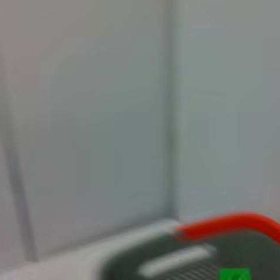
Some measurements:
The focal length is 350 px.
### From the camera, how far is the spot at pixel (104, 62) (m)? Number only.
0.641

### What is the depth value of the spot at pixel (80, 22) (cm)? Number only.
60.6

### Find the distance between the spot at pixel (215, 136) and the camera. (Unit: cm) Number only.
67.1

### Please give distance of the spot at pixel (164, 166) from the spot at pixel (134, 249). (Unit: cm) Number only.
31.5

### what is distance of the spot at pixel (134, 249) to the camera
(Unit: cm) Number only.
47.5

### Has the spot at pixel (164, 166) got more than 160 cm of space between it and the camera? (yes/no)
no

